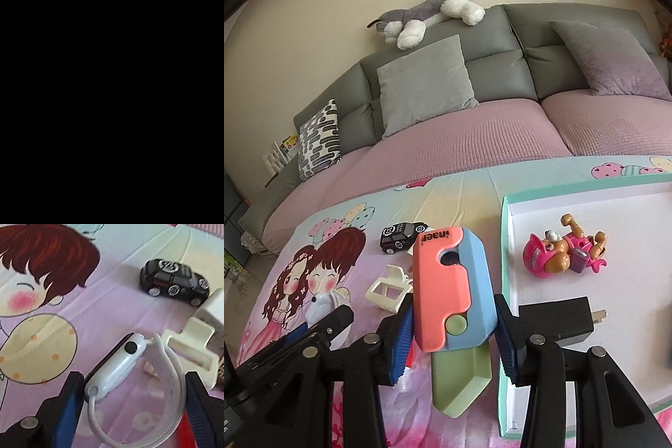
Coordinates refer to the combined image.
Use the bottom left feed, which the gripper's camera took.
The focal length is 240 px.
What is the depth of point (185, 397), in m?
0.11
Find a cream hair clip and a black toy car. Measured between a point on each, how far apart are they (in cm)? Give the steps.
Cream hair clip: pixel (195, 353), depth ≈ 18.0 cm
Black toy car: pixel (173, 282), depth ≈ 22.2 cm
Difference in the image plane ≈ 6.1 cm
Depth difference = 22.2 - 18.0 = 4.2 cm
Total distance = √(difference in the image plane² + depth difference²) = √(6.1² + 4.2²) = 7.4 cm
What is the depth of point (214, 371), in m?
0.17
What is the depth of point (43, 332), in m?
0.19
